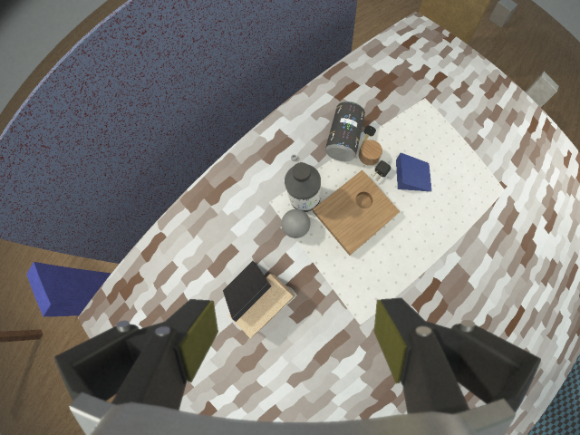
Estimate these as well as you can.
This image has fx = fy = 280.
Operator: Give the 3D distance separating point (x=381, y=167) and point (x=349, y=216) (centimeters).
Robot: 13
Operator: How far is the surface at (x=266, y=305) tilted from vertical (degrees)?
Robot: 90
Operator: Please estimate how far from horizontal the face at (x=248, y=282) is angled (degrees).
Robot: 53
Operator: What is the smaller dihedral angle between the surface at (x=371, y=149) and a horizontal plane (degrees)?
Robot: 0
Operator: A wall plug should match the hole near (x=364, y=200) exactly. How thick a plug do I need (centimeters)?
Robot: 4
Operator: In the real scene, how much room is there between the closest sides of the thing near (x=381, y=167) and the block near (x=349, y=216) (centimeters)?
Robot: 1
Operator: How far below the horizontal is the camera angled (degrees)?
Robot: 75
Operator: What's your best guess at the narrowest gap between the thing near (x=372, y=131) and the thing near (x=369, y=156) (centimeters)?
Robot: 1
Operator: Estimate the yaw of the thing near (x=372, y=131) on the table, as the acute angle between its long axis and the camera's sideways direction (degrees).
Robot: 58
